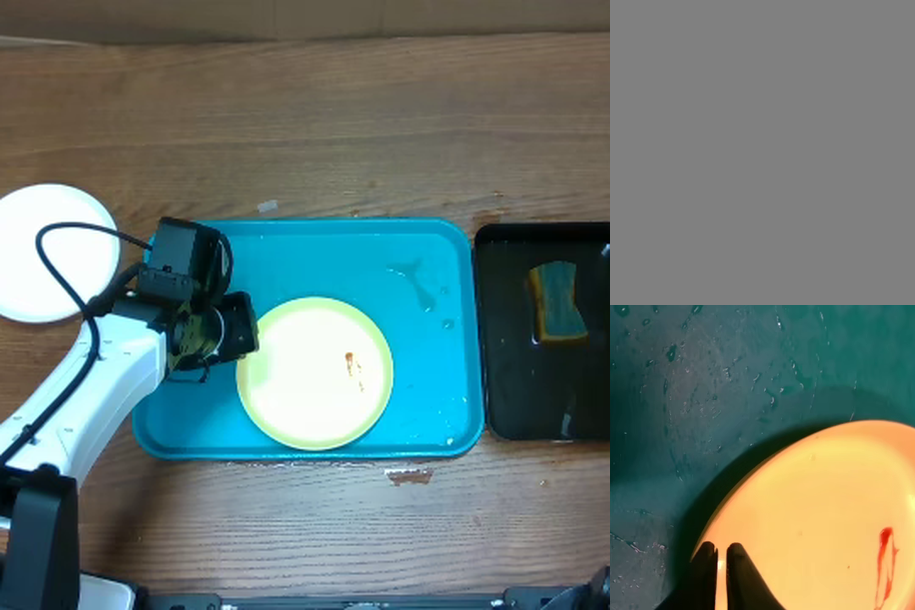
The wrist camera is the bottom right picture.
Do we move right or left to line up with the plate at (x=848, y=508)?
Easy: right.
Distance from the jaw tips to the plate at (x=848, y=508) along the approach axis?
I'd say 5.7 centimeters.
